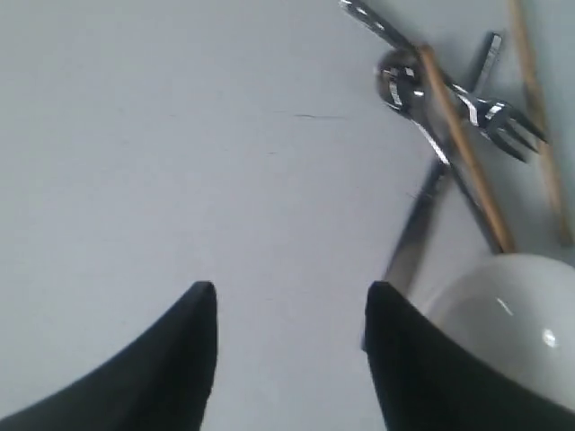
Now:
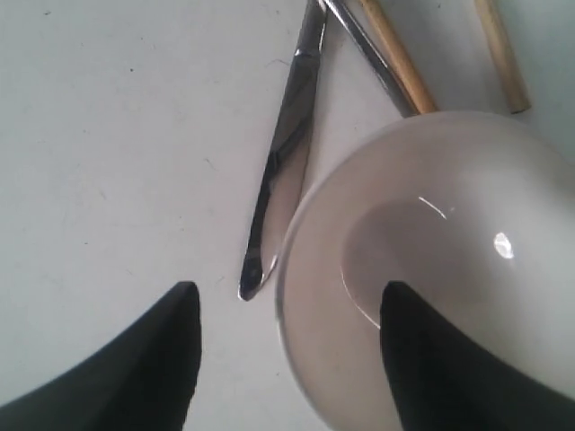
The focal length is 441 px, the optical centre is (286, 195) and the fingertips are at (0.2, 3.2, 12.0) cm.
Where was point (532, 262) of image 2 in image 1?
[571, 354]
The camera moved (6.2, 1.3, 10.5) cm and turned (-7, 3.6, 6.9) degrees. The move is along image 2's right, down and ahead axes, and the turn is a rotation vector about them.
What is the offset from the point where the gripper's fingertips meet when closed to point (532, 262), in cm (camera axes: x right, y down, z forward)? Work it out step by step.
Match in image 1: (571, 354)
Lens distortion: small
Corrected for the turn = (571, 354) rotated by (7, -3.6, -6.9) degrees = (538, 260)
Disparity in x = 538 - 532 = 6 px, too small to triangulate
Depth ≈ 16.9 cm
Right of the camera = (x - centre x) × depth / focal length = (532 - 286) × 16.9 / 441 = 9.4 cm
Down from the camera = (y - centre y) × depth / focal length = (262 - 195) × 16.9 / 441 = 2.6 cm
From the fingertips = (right, down, depth) - fingertips = (9.4, 2.6, 16.9) - (0.2, 3.2, 12.0) = (9.2, -0.6, 4.9) cm
Between the fingers? no
